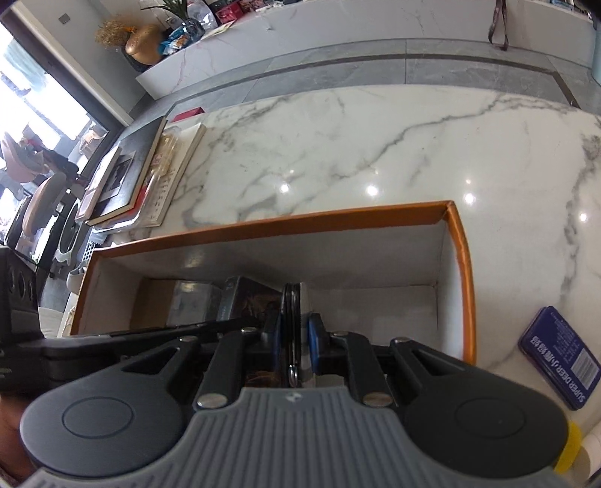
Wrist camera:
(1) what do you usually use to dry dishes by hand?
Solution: a tea towel
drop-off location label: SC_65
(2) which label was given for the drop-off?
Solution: SC_65
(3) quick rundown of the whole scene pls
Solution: A black and grey gripper is reaching over an open white box with an orange-brown rim, with a thin dark item between its fingers. The box sits on a white marble-look surface, with a small blue-purple pack to the right and a stack of flat items at the upper left. Behind it are a grey tiled floor, chairs by a window and a ledge with a vase and other bits.
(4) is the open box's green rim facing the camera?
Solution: The rim facing the camera is orange-brown, not green.
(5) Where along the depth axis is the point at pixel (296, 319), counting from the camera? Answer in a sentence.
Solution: The camera is separated from the point at pixel (296, 319) by 0.13 meters.
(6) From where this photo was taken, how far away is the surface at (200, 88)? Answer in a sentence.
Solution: The distance between the lens and the surface at (200, 88) is 1.60 meters.
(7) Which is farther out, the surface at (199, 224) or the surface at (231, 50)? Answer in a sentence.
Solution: Of the surface at (199, 224) and the surface at (231, 50), the one with the larger depth is the surface at (231, 50).
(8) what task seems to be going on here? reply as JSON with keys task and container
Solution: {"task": "moving a thin dark item into or out of a box", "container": "open white box with orange-brown rim"}
